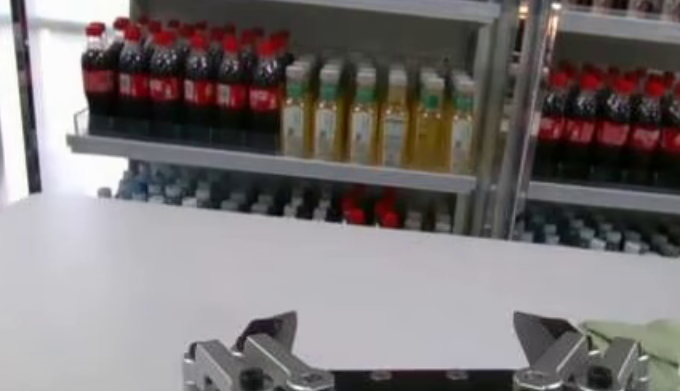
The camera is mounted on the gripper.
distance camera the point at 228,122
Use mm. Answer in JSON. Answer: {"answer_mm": 1163}
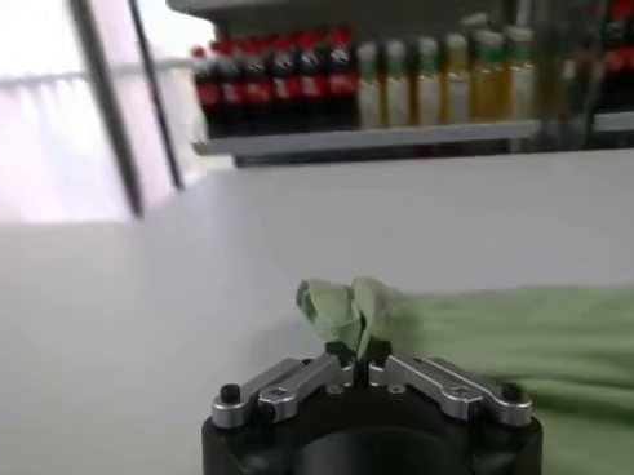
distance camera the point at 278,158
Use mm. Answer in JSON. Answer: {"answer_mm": 1367}
